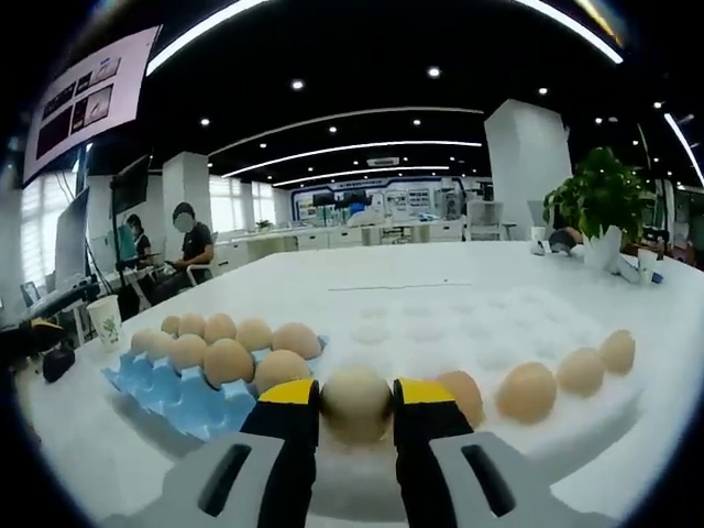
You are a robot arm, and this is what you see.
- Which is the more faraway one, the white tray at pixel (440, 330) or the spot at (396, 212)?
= spot at (396, 212)
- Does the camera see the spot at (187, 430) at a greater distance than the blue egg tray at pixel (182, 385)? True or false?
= False
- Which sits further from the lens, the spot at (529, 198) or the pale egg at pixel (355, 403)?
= spot at (529, 198)
